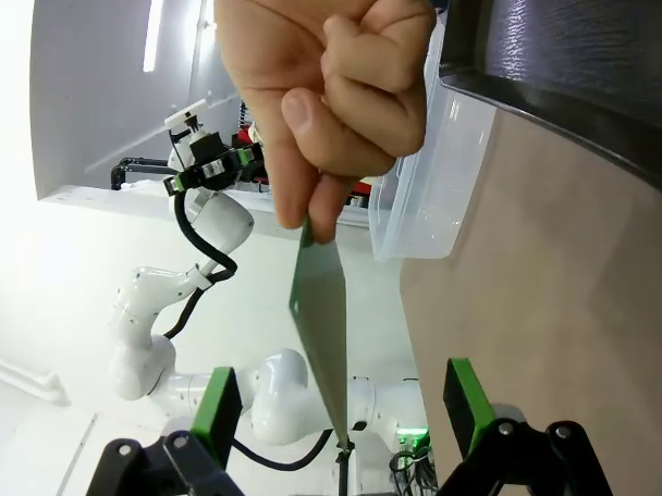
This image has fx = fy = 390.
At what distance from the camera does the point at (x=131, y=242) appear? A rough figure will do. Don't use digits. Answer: Six feet
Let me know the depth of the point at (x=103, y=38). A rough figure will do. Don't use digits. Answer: Six feet
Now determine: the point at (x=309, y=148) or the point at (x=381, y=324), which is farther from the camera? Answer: The point at (x=381, y=324)
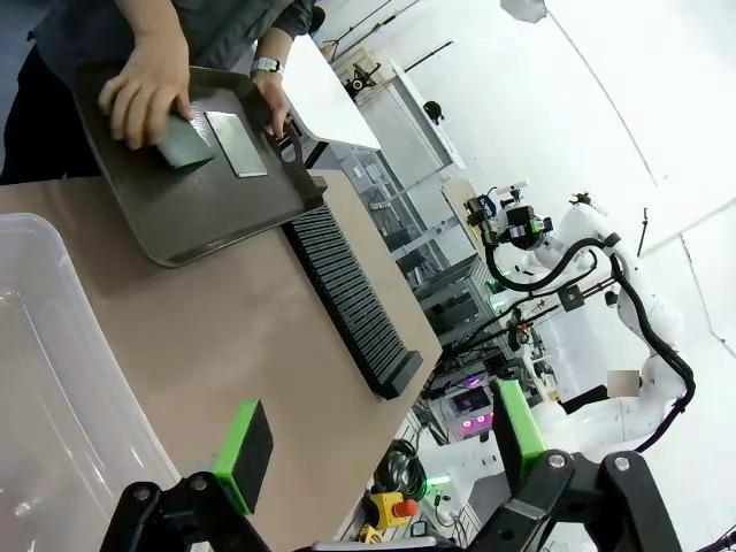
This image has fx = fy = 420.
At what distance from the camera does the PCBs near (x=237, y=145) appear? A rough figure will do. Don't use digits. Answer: Two feet
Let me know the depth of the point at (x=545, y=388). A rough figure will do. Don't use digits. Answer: Nine feet
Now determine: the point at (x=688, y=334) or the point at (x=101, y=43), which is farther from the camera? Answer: The point at (x=688, y=334)
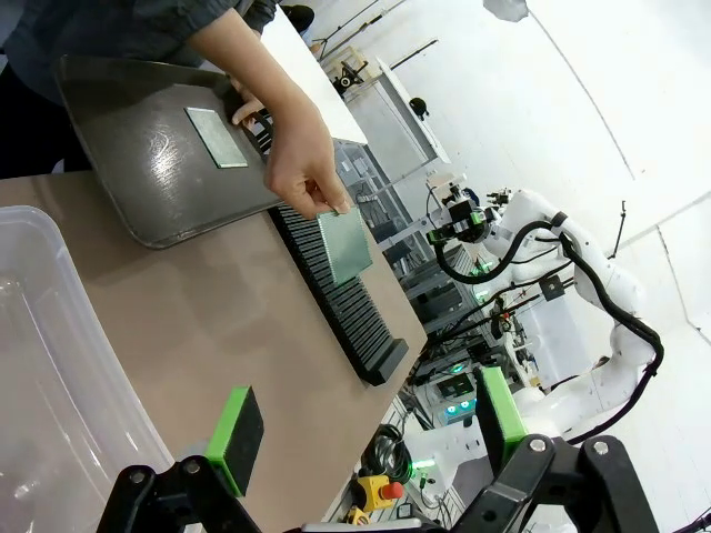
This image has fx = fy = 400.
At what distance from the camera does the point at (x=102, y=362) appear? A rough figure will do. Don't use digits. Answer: One foot
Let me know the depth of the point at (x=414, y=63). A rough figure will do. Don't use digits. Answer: Thirteen feet
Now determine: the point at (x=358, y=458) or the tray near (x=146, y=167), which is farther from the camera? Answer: The point at (x=358, y=458)
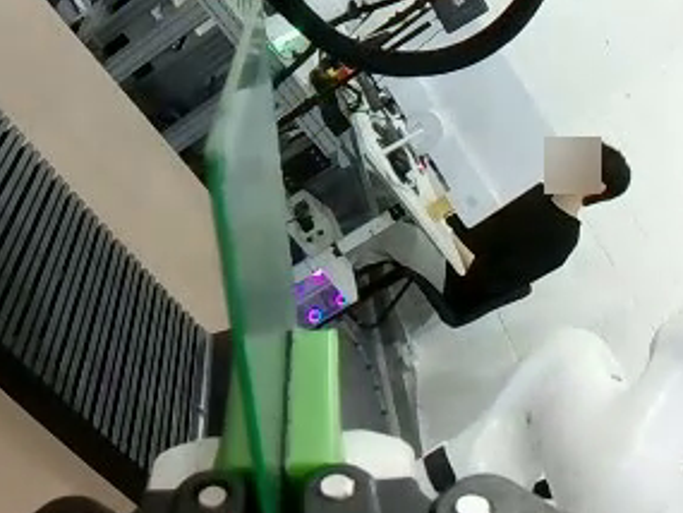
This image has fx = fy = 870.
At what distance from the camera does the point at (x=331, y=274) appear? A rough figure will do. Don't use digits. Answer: Nine feet
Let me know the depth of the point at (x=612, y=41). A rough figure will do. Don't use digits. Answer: Fourteen feet
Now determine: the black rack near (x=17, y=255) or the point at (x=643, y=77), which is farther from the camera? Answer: The point at (x=643, y=77)
